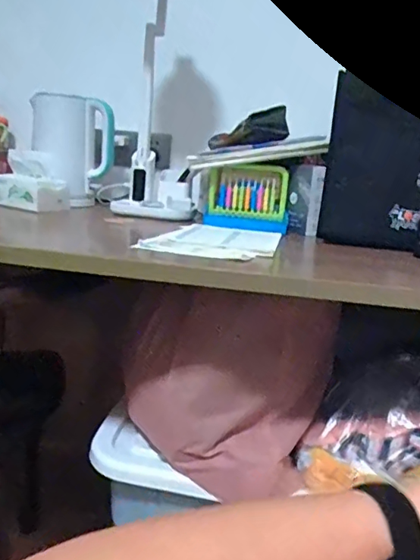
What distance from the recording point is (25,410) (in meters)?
0.996

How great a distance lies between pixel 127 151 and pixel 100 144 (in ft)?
0.408

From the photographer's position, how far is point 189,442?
0.775 meters

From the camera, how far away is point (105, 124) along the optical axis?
1181 millimetres

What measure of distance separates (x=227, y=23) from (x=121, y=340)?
856 mm

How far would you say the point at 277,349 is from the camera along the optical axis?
2.583ft

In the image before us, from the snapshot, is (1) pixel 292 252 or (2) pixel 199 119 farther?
(2) pixel 199 119

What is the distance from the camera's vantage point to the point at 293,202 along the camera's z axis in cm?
102.7

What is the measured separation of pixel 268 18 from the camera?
1.389 meters

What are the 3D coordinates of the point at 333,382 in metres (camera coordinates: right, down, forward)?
(0.209, 0.172, 0.862)

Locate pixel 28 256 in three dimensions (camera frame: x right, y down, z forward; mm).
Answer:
(-251, -33, 702)

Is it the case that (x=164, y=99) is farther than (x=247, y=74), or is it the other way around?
(x=247, y=74)

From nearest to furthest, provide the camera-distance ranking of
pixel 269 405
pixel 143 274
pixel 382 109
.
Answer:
pixel 143 274 → pixel 269 405 → pixel 382 109

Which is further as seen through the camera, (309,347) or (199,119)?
(199,119)

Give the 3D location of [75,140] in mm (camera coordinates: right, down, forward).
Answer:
(-307, -318, 1151)

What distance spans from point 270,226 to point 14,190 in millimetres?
534

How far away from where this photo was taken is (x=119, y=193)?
1.237 m

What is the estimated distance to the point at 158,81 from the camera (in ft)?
3.893

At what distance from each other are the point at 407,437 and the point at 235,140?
62.1 cm

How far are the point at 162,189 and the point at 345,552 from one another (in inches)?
37.29

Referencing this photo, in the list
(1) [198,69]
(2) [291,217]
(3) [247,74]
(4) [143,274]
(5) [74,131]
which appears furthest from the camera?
(3) [247,74]

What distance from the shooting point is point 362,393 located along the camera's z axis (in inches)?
32.74

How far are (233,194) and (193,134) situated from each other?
0.407 metres
